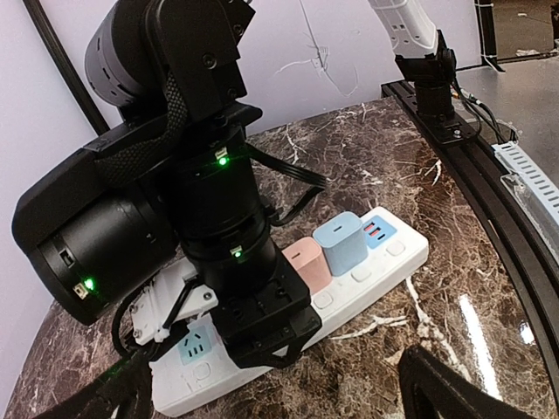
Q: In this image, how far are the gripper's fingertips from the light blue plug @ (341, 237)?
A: Something like 6.5 in.
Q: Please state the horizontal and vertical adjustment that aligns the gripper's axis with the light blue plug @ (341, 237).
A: You'd move 2.1 in right and 1.3 in down.
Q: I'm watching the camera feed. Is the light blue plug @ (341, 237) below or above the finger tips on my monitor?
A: The light blue plug @ (341, 237) appears above the finger tips in the image.
